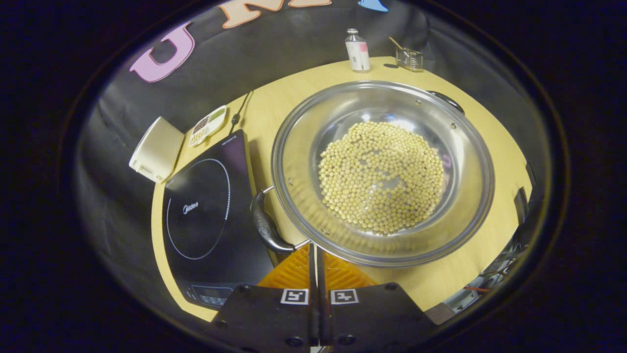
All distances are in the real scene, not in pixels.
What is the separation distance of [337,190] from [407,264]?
0.137 metres

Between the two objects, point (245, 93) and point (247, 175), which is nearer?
point (247, 175)

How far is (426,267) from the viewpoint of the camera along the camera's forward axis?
141 millimetres

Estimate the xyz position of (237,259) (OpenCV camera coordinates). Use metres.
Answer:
(-0.097, 0.113, 0.158)

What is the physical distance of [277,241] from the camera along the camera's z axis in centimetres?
15.4

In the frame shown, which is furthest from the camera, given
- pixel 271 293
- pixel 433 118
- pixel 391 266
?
pixel 433 118

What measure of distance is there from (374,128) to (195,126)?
22.56 inches

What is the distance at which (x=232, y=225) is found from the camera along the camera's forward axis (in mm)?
180

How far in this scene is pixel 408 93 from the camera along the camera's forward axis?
0.588ft

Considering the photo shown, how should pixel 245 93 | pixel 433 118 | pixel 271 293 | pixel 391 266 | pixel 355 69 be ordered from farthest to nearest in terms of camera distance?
pixel 245 93 → pixel 355 69 → pixel 433 118 → pixel 391 266 → pixel 271 293

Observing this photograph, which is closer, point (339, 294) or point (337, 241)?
point (339, 294)

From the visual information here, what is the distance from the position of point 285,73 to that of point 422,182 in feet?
1.855

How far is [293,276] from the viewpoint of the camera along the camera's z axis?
3.48 inches

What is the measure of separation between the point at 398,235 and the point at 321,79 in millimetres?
474

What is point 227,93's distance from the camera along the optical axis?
0.417m

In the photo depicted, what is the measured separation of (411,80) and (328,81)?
0.251m

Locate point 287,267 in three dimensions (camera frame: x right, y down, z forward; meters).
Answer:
(-0.020, 0.073, 0.099)

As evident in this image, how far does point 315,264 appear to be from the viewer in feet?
0.350

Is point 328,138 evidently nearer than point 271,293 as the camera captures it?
No

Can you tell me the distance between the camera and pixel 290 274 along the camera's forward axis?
0.090 meters

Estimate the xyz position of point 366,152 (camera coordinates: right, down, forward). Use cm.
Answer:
(7.6, -4.7, 22.0)

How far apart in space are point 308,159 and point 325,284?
0.579 ft

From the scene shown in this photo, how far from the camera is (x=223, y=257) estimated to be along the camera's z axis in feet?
0.531
